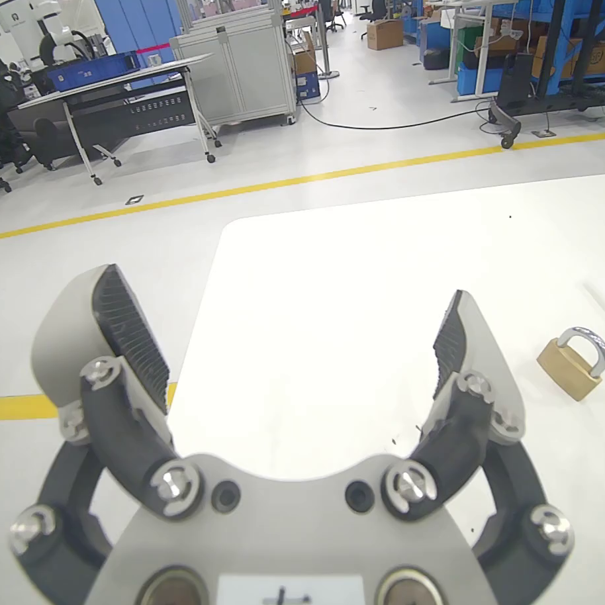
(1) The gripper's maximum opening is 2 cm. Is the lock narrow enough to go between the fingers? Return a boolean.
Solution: false
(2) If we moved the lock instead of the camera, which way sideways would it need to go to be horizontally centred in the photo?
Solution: left
